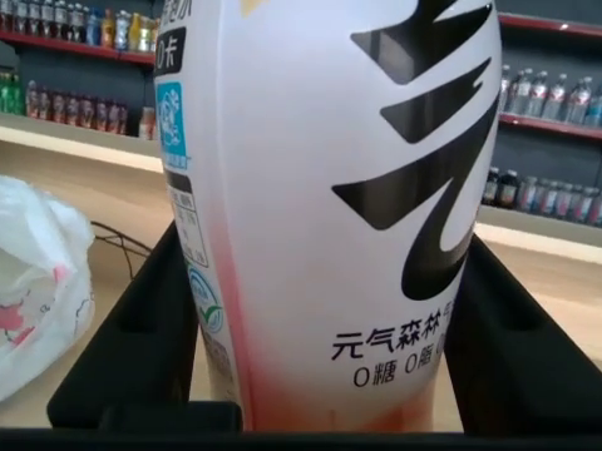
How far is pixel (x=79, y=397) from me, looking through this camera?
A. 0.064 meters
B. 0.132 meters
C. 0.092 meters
A. 0.064 meters

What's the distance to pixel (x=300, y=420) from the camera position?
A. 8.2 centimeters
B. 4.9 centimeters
A. 8.2 centimeters

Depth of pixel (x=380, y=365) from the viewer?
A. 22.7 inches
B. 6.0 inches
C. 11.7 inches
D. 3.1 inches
D. 3.1 inches

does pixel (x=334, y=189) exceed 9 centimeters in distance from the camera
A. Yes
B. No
B. No

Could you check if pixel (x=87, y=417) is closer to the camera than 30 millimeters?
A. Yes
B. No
B. No

